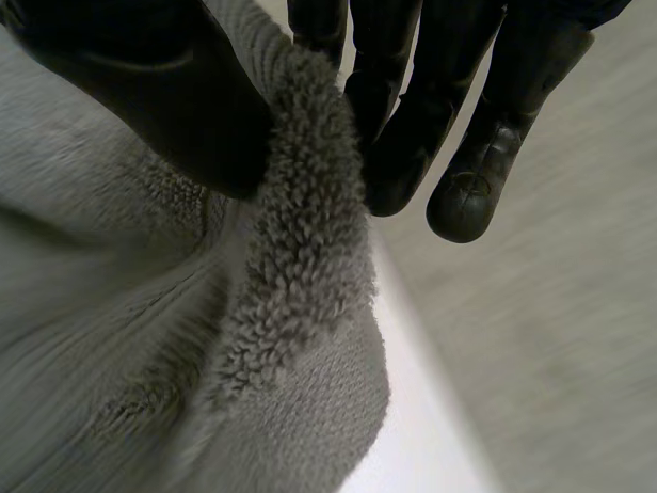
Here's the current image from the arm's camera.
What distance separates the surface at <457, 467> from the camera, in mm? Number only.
542
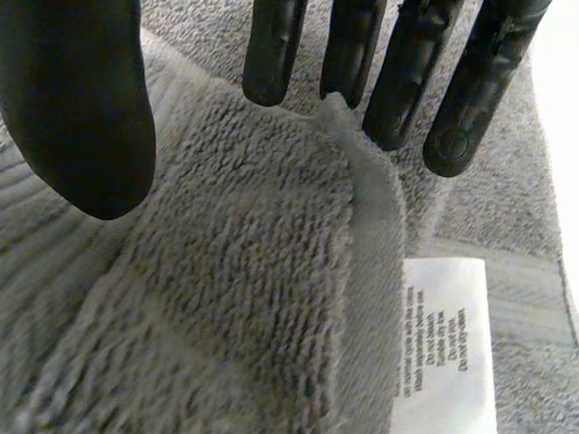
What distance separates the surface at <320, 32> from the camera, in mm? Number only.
213
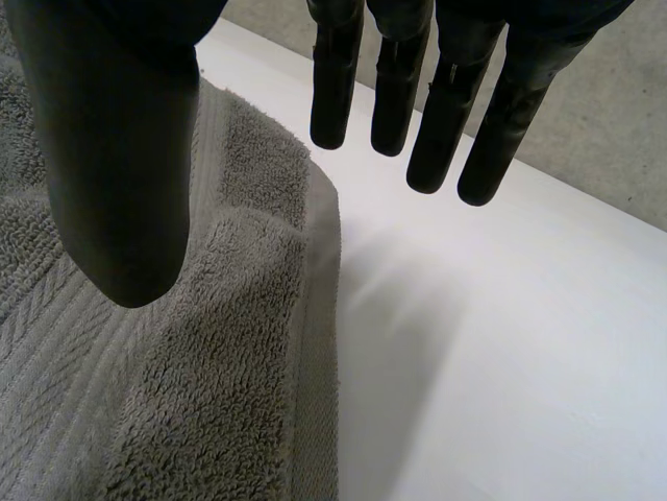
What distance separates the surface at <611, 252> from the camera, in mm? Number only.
432
